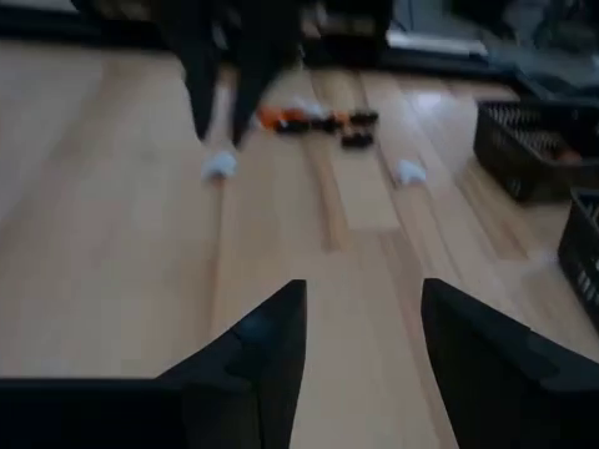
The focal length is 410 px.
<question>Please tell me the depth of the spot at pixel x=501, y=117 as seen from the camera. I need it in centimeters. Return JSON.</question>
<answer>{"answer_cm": 39.4}</answer>
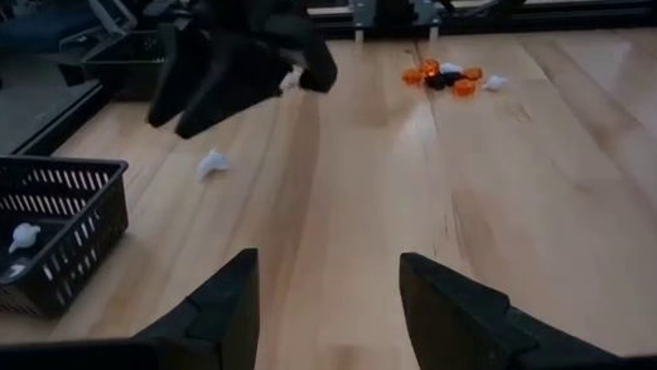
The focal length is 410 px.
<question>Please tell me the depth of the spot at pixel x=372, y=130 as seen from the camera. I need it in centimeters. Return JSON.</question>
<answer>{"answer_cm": 40.5}</answer>
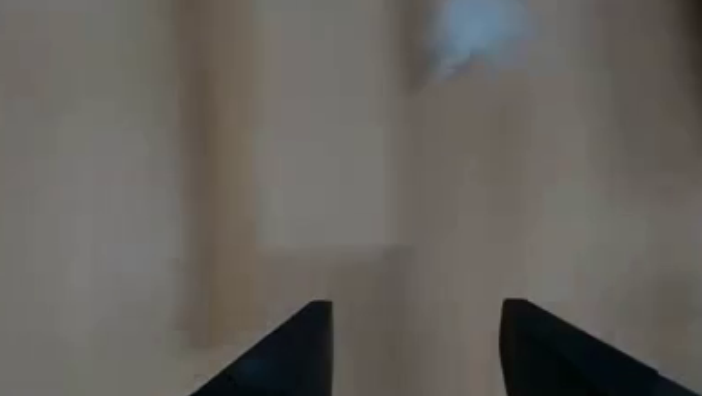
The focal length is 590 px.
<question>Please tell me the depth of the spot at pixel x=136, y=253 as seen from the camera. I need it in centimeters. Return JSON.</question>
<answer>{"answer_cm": 16.1}</answer>
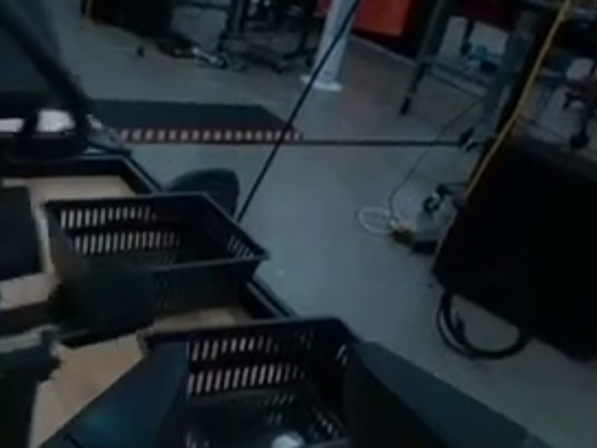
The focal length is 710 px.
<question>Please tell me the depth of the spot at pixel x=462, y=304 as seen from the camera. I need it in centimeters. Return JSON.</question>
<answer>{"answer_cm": 252.4}</answer>
